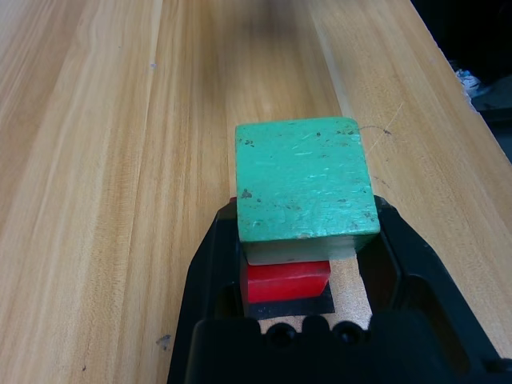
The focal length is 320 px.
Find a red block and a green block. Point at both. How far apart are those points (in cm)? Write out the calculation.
Red block: pixel (296, 280), depth ≈ 12.2 cm
Green block: pixel (306, 203), depth ≈ 8.9 cm
Gap across the image ≈ 3.1 cm
Depth gap = 12.2 - 8.9 = 3.3 cm
Distance = √(gap across the image² + depth gap²) = √(3.1² + 3.3²) = 4.5 cm
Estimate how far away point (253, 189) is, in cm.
9.1
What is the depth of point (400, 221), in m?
0.095
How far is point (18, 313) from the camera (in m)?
0.160
